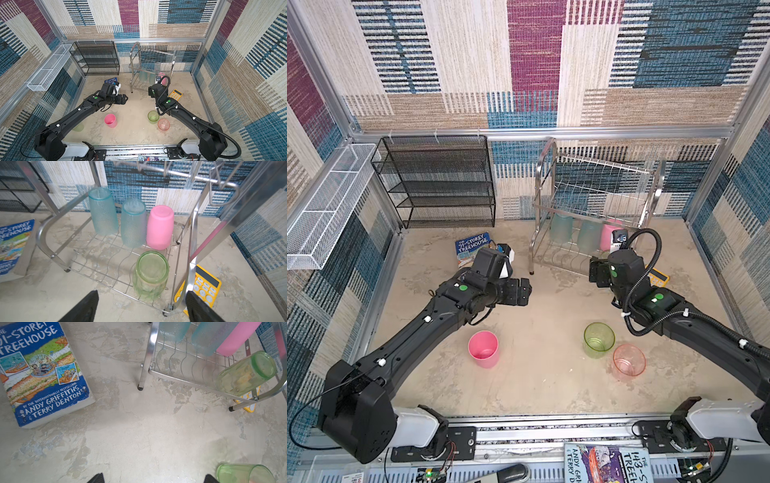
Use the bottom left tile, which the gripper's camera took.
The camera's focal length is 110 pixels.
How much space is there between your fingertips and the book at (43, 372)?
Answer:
28.5 cm.
